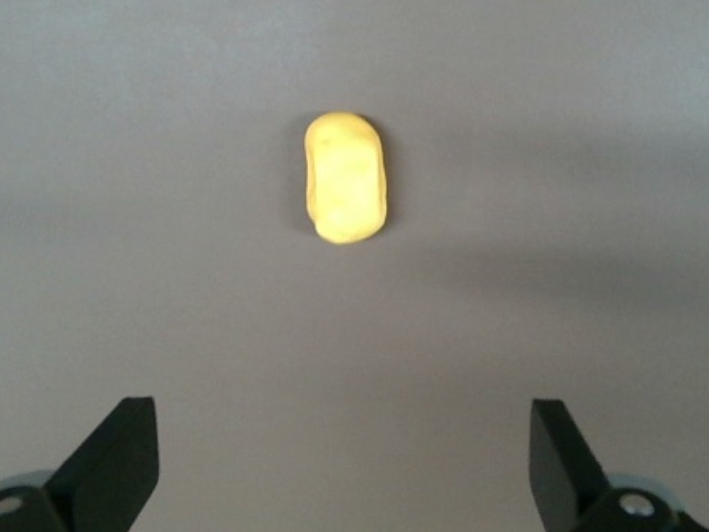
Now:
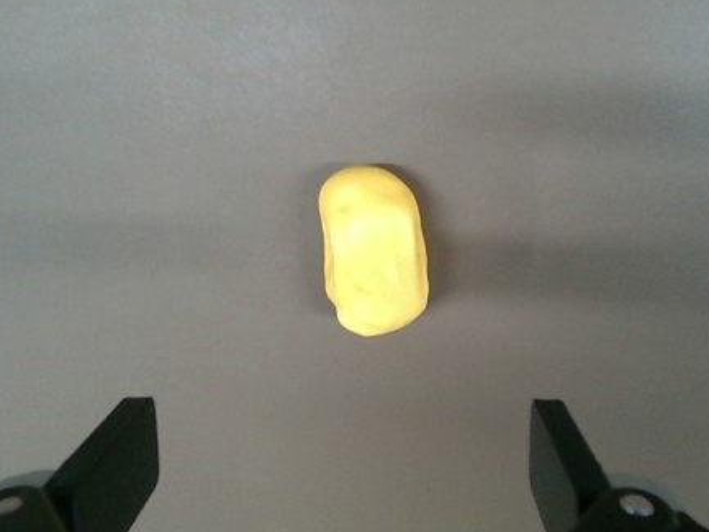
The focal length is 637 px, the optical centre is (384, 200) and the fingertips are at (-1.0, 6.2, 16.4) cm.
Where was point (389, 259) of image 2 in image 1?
[358, 182]
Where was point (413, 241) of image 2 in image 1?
[376, 169]
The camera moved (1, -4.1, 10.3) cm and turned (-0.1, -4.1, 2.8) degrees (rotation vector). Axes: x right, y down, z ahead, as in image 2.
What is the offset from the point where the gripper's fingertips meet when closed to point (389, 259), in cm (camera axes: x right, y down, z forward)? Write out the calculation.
Match in image 1: (358, 182)
Lens distortion: small
Without the rotation = (358, 182) rotated by (0.1, 4.1, -2.8) degrees = (403, 181)
Disparity in y = 181 - 259 = -78 px
Pixels from centre = 181 - 200 = -19 px
Depth = (focal length × move down - pixels from centre × move ahead) / disparity = (637 × (-4.1) - (-19) × 10.3) / (-78) = (-2611.7 - (-195.7)) / (-78) = -2416 / (-78) = 31.0 cm
Right of the camera = (x - centre x) × depth / focal length = (389 - 384) × 31.0 / 637 = 0.2 cm
Down from the camera = (y - centre y) × depth / focal length = (259 - 200) × 31.0 / 637 = 2.9 cm
From the fingertips = (right, down, depth) - fingertips = (0.2, 2.9, 31.0) - (-1.0, 6.2, 16.4) = (1.2, -3.3, 14.6) cm
Is that point where the fingertips would close? no
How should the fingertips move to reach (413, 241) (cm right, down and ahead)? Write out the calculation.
Match in image 1: (376, 169)
Lens distortion: small
Without the rotation = (376, 169) rotated by (0.1, 4.1, -2.8) degrees = (420, 167)
Disparity in y = 167 - 241 = -74 px
Pixels from centre = 167 - 200 = -33 px
Depth = (focal length × move down - pixels from centre × move ahead) / disparity = (637 × (-4.1) - (-33) × 10.3) / (-74) = (-2611.7 - (-339.9)) / (-74) = -2271.8 / (-74) = 30.7 cm
Right of the camera = (x - centre x) × depth / focal length = (413 - 384) × 30.7 / 637 = 1.4 cm
Down from the camera = (y - centre y) × depth / focal length = (241 - 200) × 30.7 / 637 = 2.0 cm
From the fingertips = (right, down, depth) - fingertips = (1.4, 2.0, 30.7) - (-1.0, 6.2, 16.4) = (2.4, -4.2, 14.3) cm
Is that point where the fingertips would close? no
